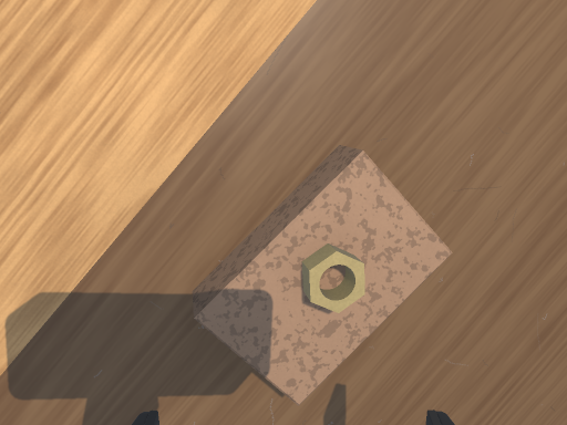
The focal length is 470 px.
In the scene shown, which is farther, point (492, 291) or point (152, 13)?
point (492, 291)

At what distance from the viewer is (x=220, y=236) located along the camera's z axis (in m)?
0.154

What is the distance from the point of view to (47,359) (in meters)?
0.151

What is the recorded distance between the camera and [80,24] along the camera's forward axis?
0.133m

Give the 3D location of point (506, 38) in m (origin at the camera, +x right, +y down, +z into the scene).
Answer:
(0.076, -0.059, 0.160)

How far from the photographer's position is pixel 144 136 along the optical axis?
14.3 centimetres

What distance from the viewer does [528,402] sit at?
0.196 metres

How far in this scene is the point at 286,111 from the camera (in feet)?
0.493

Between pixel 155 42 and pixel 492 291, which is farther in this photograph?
pixel 492 291

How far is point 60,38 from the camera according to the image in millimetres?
133

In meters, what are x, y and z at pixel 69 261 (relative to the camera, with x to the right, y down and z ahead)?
(-0.067, 0.015, 0.146)

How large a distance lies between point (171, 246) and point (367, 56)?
88 millimetres

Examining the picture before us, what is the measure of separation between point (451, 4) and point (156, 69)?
0.318ft

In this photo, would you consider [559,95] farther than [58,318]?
Yes

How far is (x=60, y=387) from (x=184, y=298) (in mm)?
49

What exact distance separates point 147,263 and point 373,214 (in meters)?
0.073

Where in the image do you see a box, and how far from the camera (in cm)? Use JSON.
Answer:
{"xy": [271, 280], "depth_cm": 13.7}

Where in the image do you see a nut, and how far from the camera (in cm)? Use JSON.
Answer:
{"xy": [343, 289], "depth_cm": 13.7}

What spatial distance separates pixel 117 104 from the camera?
0.458 ft
